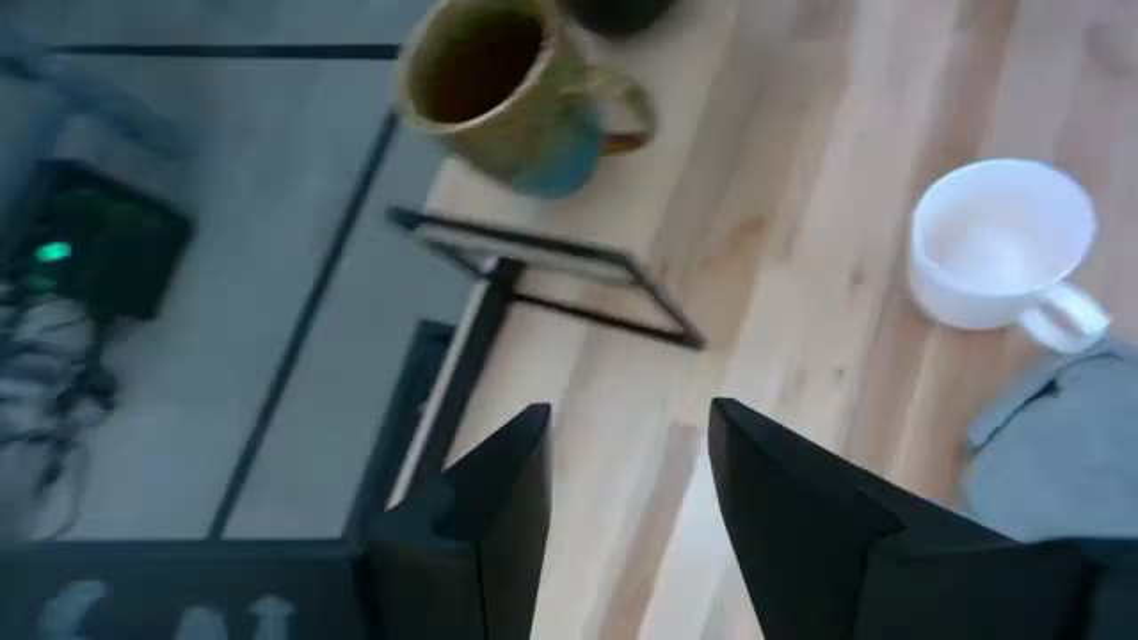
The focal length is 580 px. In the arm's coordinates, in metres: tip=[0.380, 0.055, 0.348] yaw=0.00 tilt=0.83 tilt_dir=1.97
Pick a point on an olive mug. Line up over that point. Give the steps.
Olive mug: pixel (498, 80)
Where the gripper would land: (785, 527)
Gap right in the image ≈ -0.110 m
Gap up in the image ≈ 0.244 m
Image right, in the arm's axes = (cos(yaw), sin(yaw)) = (cos(0.00), sin(0.00)) = (1.000, 0.000)
Image up, in the arm's axes = (-sin(yaw), cos(yaw)) = (0.000, 1.000)
Move = gap right · image right + gap up · image up = -0.110 · (1.000, 0.000) + 0.244 · (0.000, 1.000) = (-0.110, 0.244) m
Goal = tip + move = (0.380, 0.055) + (-0.110, 0.244) = (0.270, 0.299) m
Distance to move = √((-0.110)² + 0.244²) = 0.268 m
Lined up to begin with (within 0.02 m)? 0.268 ≥ 0.02, so no
